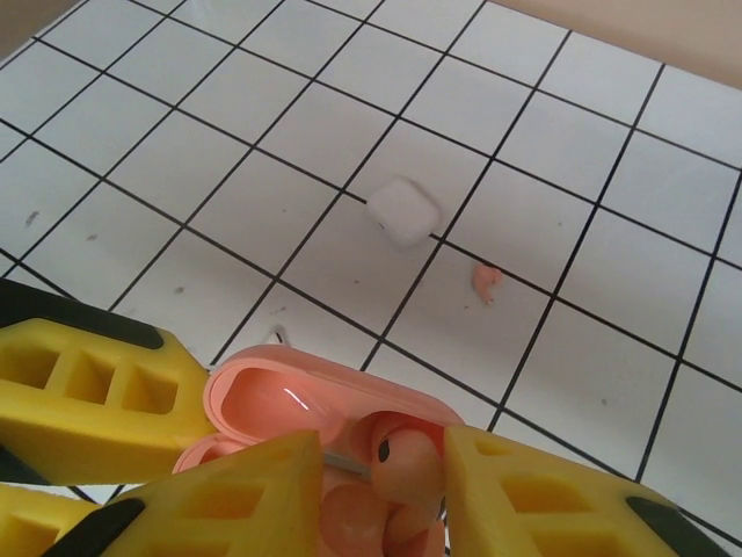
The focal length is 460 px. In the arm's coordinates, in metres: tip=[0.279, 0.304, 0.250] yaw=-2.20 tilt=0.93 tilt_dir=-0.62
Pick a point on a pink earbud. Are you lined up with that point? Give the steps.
Pink earbud: at (405, 462)
Going straight down, the gripper lands at: (380, 452)
Error right in the picture ≈ 0.005 m
Error up in the picture ≈ -0.002 m
Picture right, in the arm's axes = (cos(yaw), sin(yaw)) = (cos(-2.20), sin(-2.20)) = (-0.589, -0.808)
Picture up, in the arm's axes = (-sin(yaw), cos(yaw)) = (0.808, -0.589)
Move = error right * picture right + error up * picture up = 0.005 * (-0.589, -0.808) + (-0.002) * (0.808, -0.589) = (-0.005, -0.003) m
New position = tip + move = (0.279, 0.304) + (-0.005, -0.003) = (0.274, 0.301) m
Length of the move = sqrt((-0.005)^2 + (-0.003)^2) = 0.006 m
Lined up (within 0.02 m)? 0.006 < 0.02, so yes
